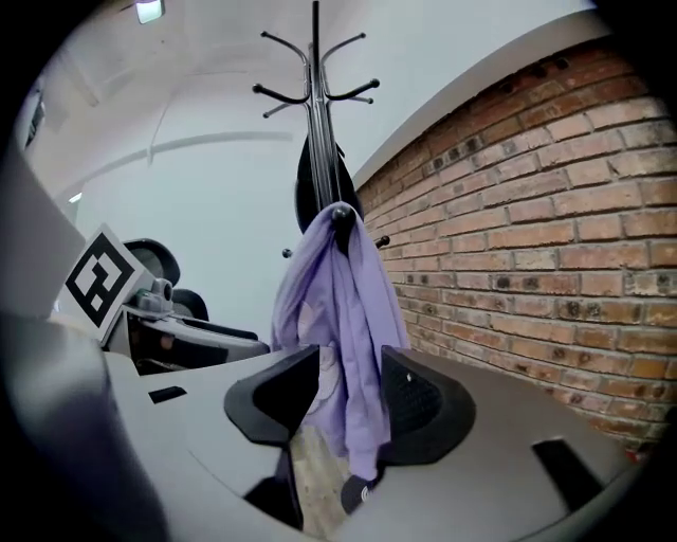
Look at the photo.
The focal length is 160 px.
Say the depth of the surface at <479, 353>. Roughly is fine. 38 cm
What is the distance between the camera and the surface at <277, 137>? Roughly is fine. 104 cm
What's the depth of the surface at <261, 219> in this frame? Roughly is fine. 103 cm
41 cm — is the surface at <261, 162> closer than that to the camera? no
